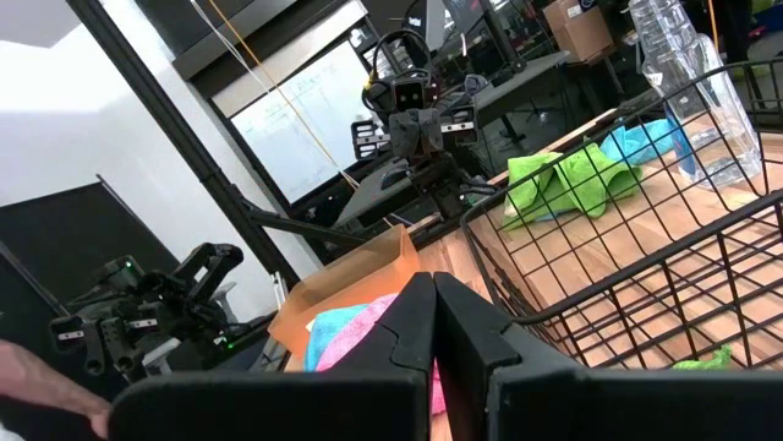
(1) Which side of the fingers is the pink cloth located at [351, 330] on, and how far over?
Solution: left by 6.6 centimeters
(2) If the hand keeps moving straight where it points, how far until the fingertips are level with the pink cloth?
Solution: 28.5 centimeters
